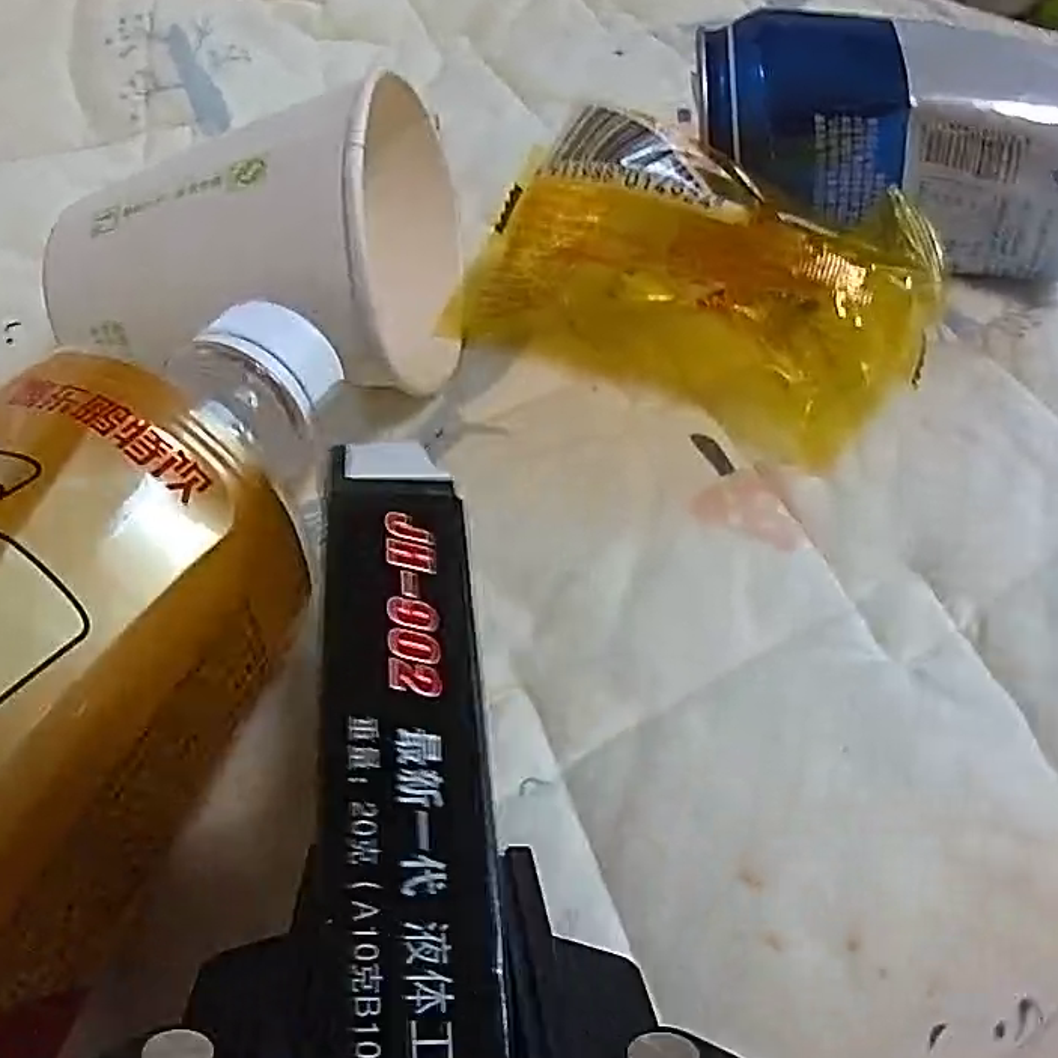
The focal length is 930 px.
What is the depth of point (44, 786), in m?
0.098
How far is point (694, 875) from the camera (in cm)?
12.9
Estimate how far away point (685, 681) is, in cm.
14.9
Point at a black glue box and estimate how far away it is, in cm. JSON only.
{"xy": [404, 873], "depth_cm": 9.2}
